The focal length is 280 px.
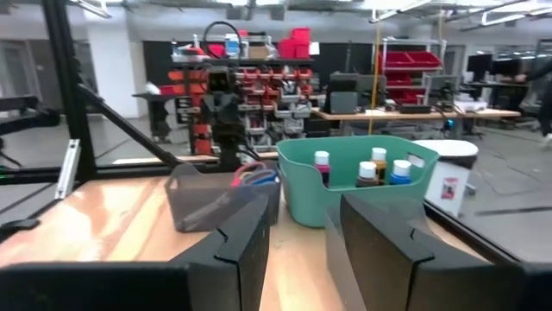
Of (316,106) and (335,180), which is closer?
(335,180)

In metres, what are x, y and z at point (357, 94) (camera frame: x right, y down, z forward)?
(0.696, -0.542, 2.413)

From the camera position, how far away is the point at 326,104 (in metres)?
2.414

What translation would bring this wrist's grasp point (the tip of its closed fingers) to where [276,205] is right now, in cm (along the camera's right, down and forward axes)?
(-1.3, 6.5, 37.1)

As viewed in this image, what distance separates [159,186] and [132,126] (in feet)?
0.557

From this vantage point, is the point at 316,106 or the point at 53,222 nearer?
the point at 53,222

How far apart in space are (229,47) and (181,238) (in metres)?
2.105

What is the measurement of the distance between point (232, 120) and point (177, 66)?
90.57 inches

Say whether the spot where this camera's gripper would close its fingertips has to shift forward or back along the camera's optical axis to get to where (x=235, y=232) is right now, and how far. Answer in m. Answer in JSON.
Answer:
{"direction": "back", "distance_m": 0.039}

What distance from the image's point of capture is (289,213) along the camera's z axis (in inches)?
20.59

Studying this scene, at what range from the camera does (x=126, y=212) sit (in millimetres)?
531

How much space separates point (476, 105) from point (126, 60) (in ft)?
16.918

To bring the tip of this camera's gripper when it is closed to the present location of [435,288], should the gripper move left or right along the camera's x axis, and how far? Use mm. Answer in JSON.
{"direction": "right", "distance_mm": 19}

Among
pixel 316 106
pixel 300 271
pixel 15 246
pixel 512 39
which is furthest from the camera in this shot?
pixel 512 39

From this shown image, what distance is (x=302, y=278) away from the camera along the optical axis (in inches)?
13.84

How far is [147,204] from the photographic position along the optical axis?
1.860 ft

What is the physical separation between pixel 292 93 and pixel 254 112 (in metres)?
0.365

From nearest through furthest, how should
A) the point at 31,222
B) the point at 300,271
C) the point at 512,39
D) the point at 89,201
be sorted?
1. the point at 300,271
2. the point at 31,222
3. the point at 89,201
4. the point at 512,39

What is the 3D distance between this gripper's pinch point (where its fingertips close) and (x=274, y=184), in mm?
362

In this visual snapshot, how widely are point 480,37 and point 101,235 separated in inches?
248.55

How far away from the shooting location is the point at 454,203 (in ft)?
6.184

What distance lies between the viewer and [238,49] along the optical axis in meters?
2.226

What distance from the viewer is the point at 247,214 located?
0.274ft

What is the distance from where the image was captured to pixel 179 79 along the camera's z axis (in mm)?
2604

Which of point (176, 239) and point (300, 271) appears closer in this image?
point (300, 271)

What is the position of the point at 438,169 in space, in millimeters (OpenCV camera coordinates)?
(1062, 86, 1814)

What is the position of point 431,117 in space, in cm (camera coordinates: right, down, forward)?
(133.6, -33.6, 238.6)
